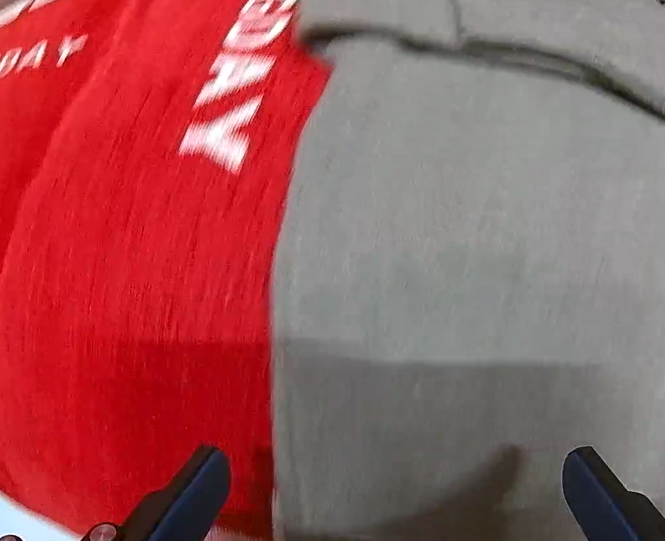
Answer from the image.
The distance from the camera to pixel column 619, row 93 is 17 centimeters.
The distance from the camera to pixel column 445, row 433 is 13 centimeters.
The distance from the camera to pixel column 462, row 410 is 13 centimeters.
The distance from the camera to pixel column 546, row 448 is 13 centimeters.
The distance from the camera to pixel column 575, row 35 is 18 centimeters.
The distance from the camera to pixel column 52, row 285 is 19 centimeters.
